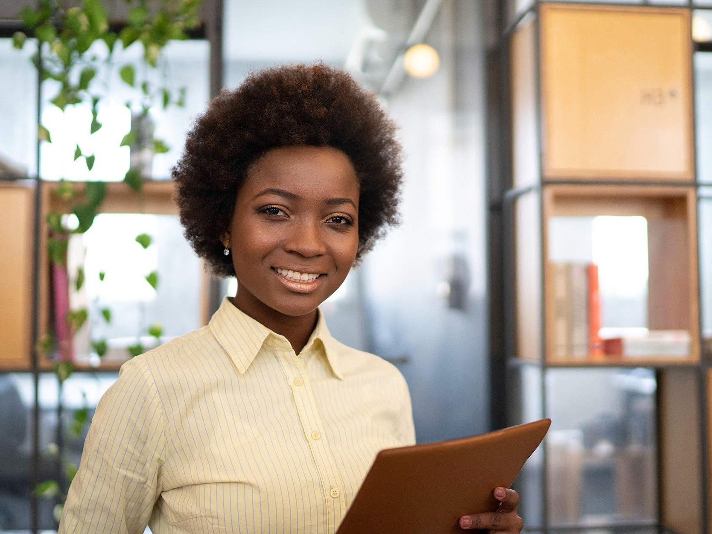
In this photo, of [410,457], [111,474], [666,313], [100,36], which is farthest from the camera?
[666,313]

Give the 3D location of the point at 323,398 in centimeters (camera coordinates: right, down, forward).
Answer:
(-5, 21, 112)

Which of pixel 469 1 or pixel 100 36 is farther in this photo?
pixel 469 1

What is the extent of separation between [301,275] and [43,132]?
1.19 meters

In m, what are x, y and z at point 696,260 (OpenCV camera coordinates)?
(1.06, -0.02, 2.17)

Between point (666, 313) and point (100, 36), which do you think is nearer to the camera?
point (100, 36)

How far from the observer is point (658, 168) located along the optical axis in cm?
220

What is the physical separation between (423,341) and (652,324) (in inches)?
30.4

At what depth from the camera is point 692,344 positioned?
2.17m

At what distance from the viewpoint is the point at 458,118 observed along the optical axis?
2.56 meters

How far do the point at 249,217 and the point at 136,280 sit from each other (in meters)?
1.42

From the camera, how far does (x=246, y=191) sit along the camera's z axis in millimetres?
1082

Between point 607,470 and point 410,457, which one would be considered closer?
point 410,457

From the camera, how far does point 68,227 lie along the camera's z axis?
204 cm

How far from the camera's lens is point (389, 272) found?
2.48 metres

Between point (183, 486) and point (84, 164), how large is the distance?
1.40 m

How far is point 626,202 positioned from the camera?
2422 millimetres

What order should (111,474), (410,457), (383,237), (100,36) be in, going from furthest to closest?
(100,36) > (383,237) > (111,474) > (410,457)

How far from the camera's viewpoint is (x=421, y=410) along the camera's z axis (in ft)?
8.11

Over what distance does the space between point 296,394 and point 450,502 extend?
30cm

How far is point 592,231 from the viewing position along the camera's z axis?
2461 millimetres

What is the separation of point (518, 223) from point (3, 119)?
1799 millimetres

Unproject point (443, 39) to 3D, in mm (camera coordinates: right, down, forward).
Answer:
(324, -839, 2580)
